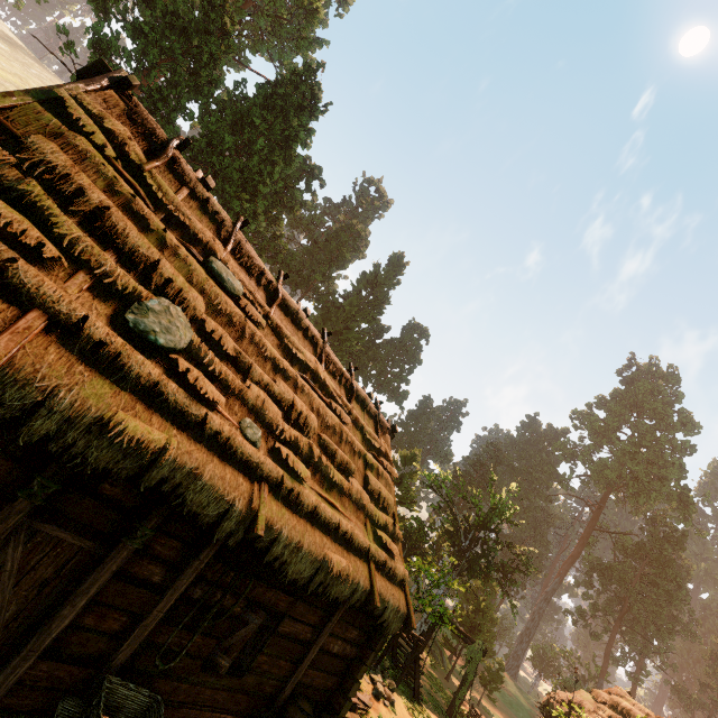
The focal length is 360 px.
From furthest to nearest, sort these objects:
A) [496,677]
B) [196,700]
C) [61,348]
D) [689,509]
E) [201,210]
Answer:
[689,509] → [496,677] → [201,210] → [196,700] → [61,348]

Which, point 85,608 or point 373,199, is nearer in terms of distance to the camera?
point 85,608

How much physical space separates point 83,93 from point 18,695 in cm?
883

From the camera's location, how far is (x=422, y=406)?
65250mm

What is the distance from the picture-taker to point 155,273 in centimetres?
581

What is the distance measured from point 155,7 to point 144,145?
2656 centimetres

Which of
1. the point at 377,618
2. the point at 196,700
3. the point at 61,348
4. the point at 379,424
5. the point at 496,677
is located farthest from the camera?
the point at 496,677

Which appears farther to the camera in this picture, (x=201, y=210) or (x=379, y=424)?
(x=379, y=424)

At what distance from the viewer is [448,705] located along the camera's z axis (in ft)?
66.2

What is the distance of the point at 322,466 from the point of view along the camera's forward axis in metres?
8.23

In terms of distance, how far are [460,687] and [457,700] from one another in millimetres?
601

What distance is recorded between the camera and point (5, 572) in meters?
4.31

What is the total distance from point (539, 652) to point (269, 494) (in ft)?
224

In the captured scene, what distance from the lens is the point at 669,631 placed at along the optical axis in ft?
147

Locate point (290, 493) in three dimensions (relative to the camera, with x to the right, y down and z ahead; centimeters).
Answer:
(-133, 259, 695)

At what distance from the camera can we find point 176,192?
24.1 ft

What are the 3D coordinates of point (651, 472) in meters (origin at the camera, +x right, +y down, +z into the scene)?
(39.33, 15.32, 48.31)

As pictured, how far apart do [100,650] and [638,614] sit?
65294 millimetres

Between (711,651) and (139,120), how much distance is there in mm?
78946

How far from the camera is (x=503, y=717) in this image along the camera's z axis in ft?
99.0

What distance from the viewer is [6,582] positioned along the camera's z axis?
14.2 ft

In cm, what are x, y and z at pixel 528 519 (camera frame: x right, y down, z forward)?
(2789, 2642, 5891)

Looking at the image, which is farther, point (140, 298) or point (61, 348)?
point (140, 298)
